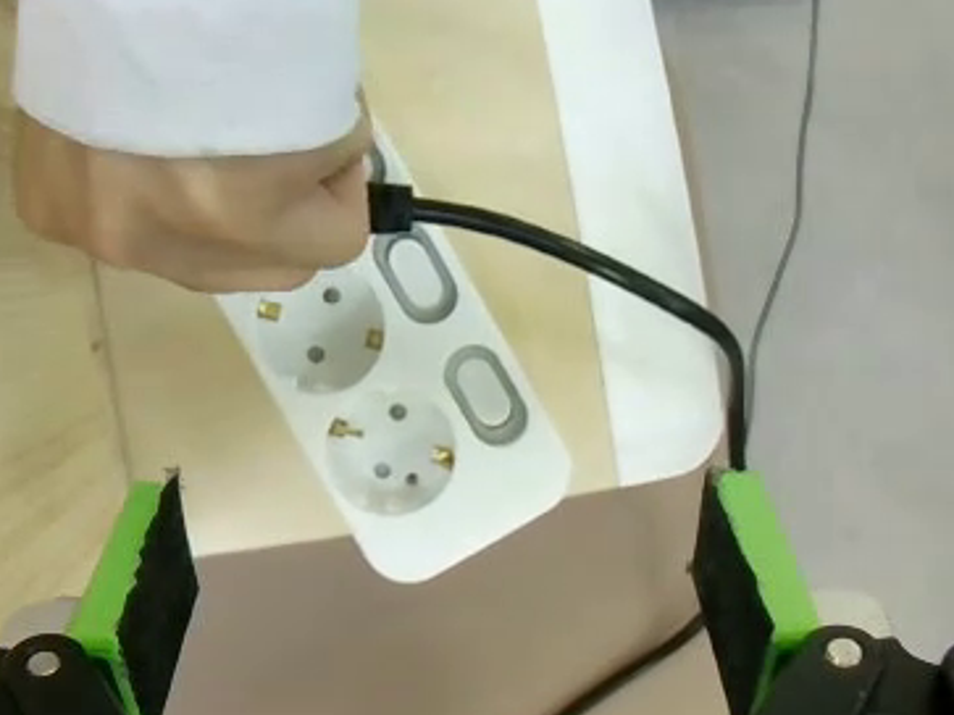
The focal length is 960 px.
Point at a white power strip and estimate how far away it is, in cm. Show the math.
Position in the image: (398, 382)
Edges: (303, 451), (501, 336)
Apparent size = √((501 − 303)² + (451 − 336)²) = 229 px
Real size ≈ 6.8 cm
Distance = focal length × real size / apparent size = 960 × 6.8 / 229 = 28.5 cm
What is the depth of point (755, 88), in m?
1.340
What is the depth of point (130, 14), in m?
0.180
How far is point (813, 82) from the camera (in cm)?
134.3
